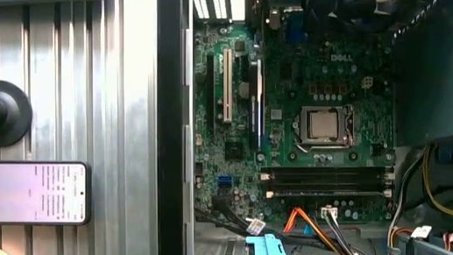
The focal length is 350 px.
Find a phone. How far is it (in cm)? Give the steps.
Location: (11, 193)
Edges: (30, 161), (30, 223)
Span in the image = 223 − 161 = 62 px
True span ≈ 7.7 cm
Depth = focal length × true span ÷ span in the image = 350 × 7.7 ÷ 62 = 43.5 cm
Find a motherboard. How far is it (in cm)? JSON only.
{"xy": [294, 130], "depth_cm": 42.2}
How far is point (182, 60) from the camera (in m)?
0.27
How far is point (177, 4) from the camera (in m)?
0.27
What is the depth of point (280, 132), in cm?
42.3
